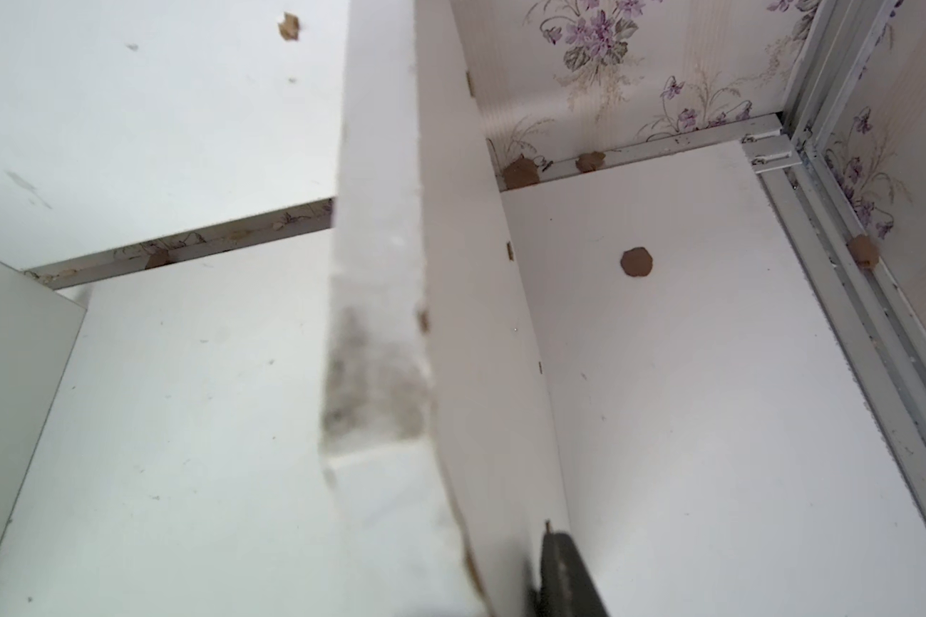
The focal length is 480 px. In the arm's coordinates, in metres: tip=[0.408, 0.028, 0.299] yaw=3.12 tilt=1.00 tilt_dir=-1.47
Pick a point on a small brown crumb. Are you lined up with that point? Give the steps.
Small brown crumb: pixel (637, 263)
Spot straight below the gripper: (493, 560)
Error right in the picture ≈ 0.082 m
Error up in the picture ≈ 0.243 m
Picture right, in the arm's axes = (cos(yaw), sin(yaw)) = (cos(3.12), sin(3.12)) = (-1.000, 0.022)
Picture up, in the arm's axes = (-sin(yaw), cos(yaw)) = (-0.022, -1.000)
Move = error right × picture right + error up × picture up = 0.082 × (-1.000, 0.022) + 0.243 × (-0.022, -1.000) = (-0.087, -0.241) m
Target = tip + move = (0.408, 0.028) + (-0.087, -0.241) = (0.321, -0.213) m
Length of the move = √((-0.087)² + (-0.241)²) = 0.256 m
Lined up (within 0.02 m)? 0.256 ≥ 0.02, so no
